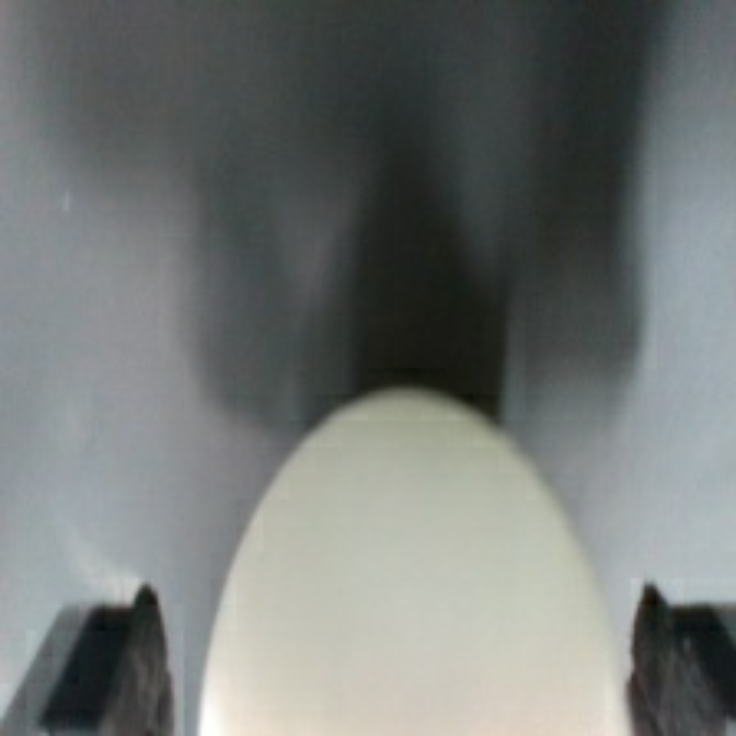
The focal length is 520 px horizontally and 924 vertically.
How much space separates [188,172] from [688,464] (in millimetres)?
95

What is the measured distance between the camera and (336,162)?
0.266 feet

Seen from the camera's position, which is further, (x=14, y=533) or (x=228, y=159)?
(x=14, y=533)

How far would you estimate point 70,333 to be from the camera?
99 mm

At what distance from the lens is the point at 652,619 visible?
7.8cm

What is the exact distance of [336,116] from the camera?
78mm

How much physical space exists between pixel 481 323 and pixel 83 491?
90 mm

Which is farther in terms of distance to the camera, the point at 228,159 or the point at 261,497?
the point at 261,497

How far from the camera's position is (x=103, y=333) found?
0.323 feet

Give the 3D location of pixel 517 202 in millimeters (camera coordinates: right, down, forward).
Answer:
(23, -14, 81)

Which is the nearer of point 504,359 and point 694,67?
point 694,67

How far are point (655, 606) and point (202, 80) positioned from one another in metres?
0.08

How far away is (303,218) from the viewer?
8.5 cm

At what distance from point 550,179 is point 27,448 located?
0.363ft

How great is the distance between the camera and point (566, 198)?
0.08m

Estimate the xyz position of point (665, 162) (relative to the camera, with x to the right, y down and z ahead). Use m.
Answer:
(0.043, -0.017, 0.077)

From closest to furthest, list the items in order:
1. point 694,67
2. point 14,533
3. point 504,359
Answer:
point 694,67 → point 504,359 → point 14,533

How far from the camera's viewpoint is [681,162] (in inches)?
3.02

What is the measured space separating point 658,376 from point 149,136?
89 mm

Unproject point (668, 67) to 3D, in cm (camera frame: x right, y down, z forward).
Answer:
(4.1, -2.3, 7.2)

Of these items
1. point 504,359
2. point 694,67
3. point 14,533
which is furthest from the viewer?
point 14,533

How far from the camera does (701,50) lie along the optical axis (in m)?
0.07
